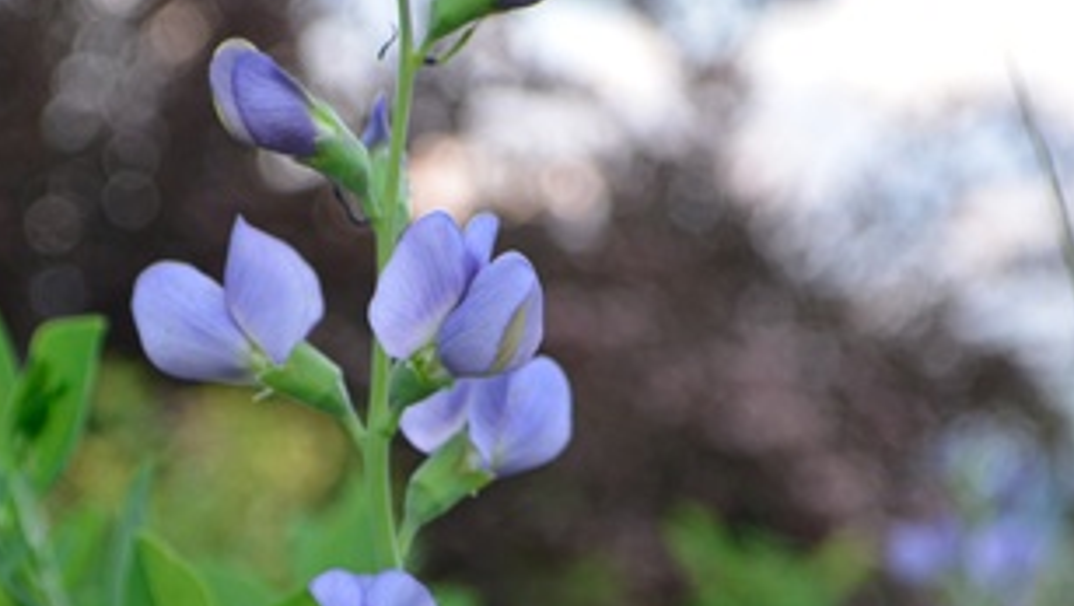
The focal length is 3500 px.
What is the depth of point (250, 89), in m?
0.49
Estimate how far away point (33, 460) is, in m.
0.60
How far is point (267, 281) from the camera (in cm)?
49.2
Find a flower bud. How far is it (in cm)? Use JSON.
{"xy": [285, 117], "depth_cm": 48.4}
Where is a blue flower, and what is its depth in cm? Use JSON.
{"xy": [229, 310], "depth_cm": 49.5}
